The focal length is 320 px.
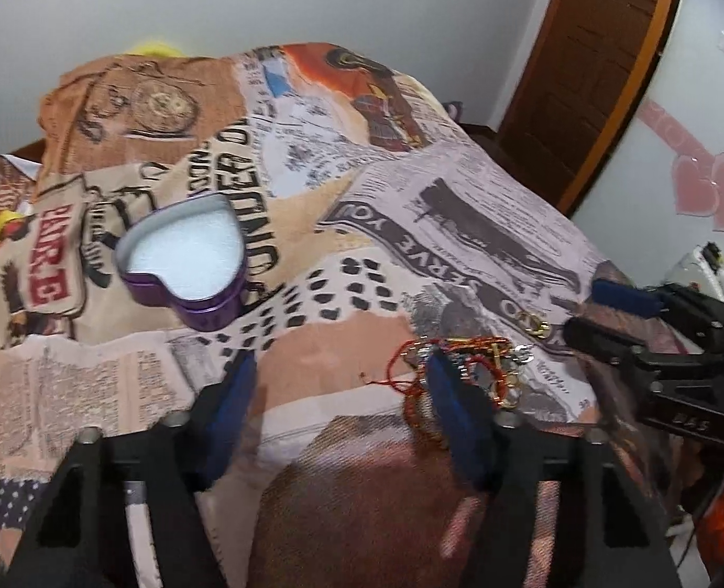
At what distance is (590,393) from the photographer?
13.9 centimetres

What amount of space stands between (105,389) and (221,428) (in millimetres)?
133

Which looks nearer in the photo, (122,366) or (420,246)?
(122,366)

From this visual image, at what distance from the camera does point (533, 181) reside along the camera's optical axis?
1.74 m

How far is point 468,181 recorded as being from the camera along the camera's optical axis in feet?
1.07

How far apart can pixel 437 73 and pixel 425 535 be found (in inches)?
75.89

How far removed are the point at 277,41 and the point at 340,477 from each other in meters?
1.46

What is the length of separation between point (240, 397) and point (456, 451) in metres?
0.07

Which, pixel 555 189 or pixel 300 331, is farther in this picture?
pixel 555 189

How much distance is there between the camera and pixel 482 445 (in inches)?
2.88

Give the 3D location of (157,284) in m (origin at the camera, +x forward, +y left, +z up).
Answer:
(0.173, 0.127, 0.004)

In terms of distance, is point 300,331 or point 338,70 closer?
point 300,331

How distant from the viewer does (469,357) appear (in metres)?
0.16

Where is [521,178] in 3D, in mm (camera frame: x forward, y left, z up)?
(1768, -1023, 713)

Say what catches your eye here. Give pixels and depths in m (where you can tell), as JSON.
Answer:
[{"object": "purple heart-shaped tin", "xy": [187, 272], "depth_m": 0.187}, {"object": "wooden door", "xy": [588, 52]}]

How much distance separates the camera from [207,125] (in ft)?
1.40

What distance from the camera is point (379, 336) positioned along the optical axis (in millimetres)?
166

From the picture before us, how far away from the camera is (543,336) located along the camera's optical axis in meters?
0.18
